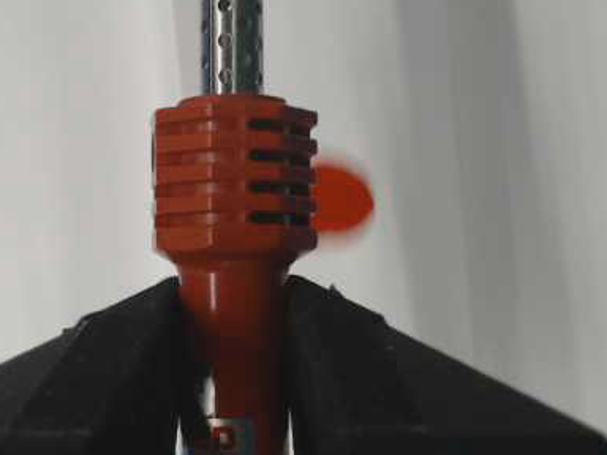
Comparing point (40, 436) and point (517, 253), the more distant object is point (517, 253).
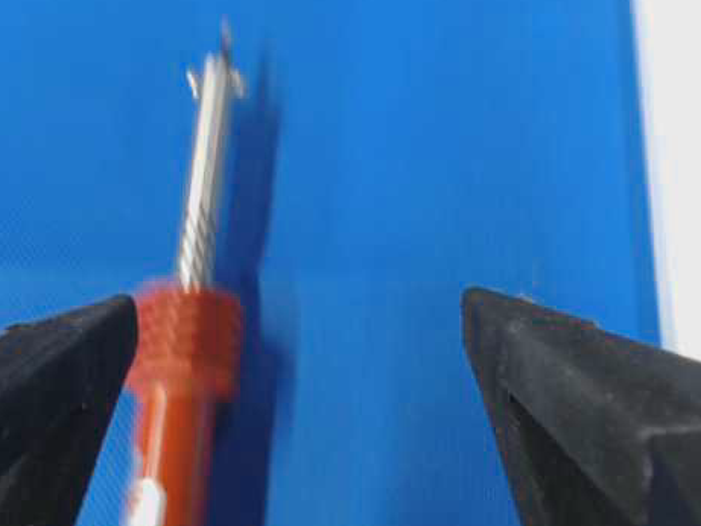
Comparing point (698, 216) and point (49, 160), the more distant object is point (49, 160).
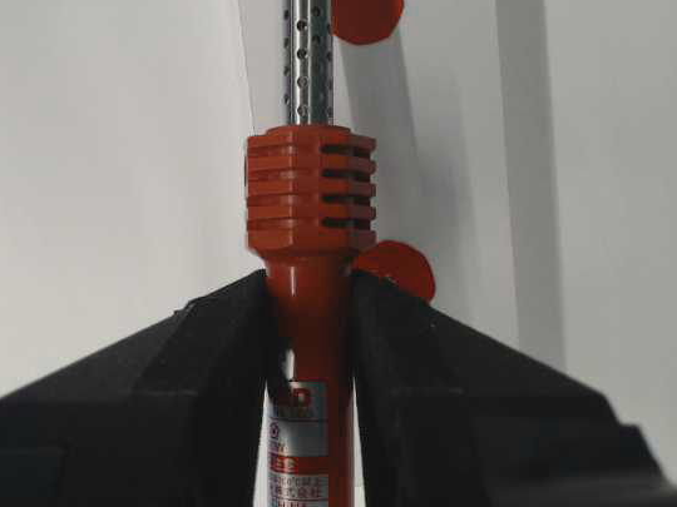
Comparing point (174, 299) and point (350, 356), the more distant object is point (174, 299).
